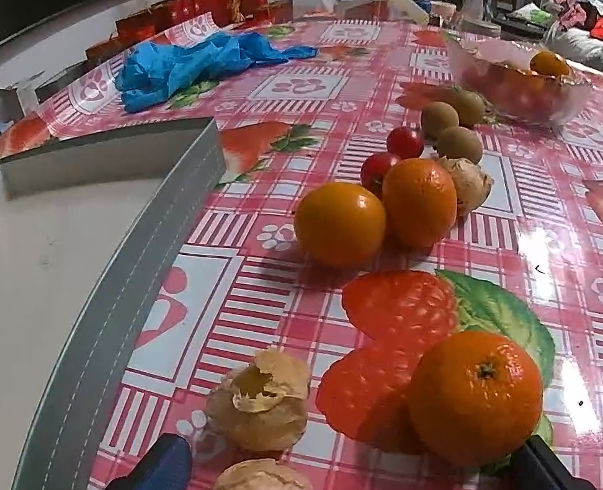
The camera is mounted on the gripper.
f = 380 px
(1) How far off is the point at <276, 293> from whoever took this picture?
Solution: 15.1 cm
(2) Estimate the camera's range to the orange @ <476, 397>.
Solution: 8.0 cm
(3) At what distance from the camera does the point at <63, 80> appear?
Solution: 149.4 cm
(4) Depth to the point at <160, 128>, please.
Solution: 20.9 cm
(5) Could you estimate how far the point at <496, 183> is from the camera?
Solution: 19.7 cm
